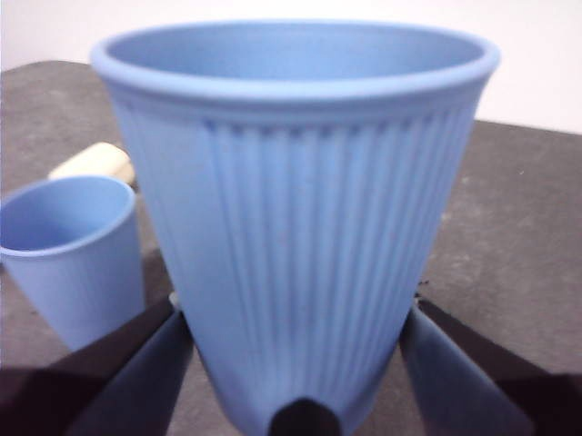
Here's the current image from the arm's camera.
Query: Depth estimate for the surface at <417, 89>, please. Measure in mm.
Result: The depth is 53 millimeters.
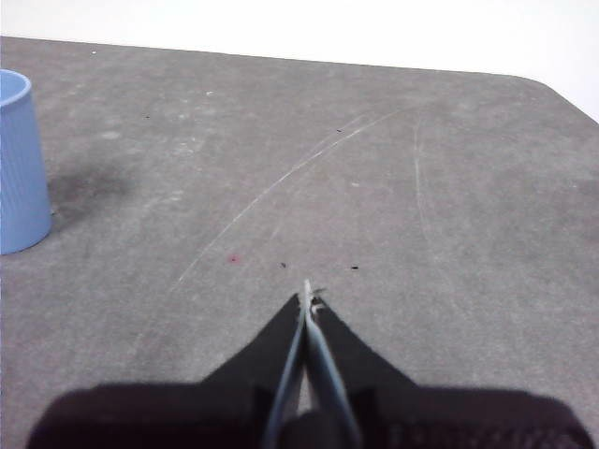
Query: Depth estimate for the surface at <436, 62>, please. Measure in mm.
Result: The depth is 710 millimeters.
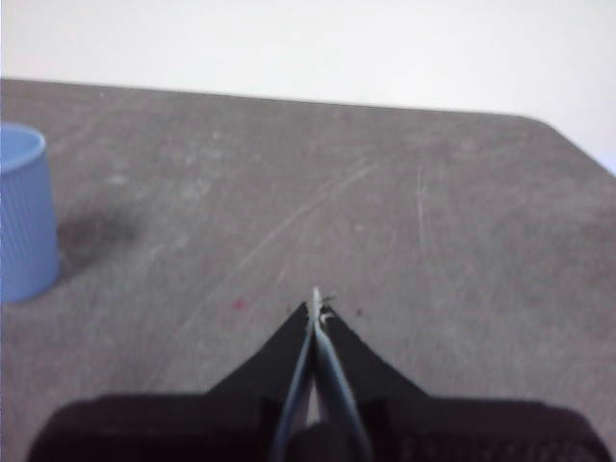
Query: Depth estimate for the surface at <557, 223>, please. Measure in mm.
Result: The depth is 454 millimeters.
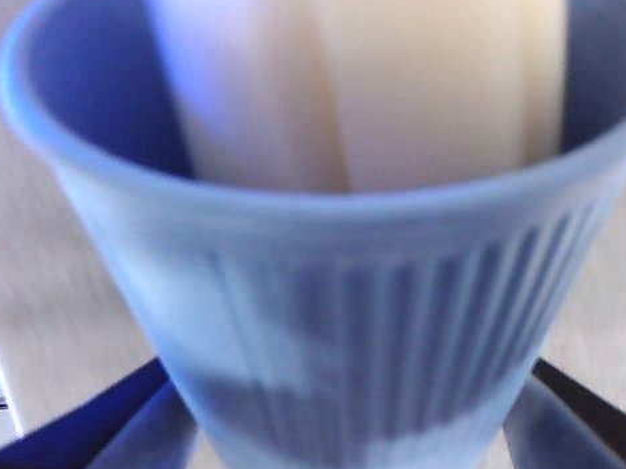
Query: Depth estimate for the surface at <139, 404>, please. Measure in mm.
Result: The depth is 91 millimeters.
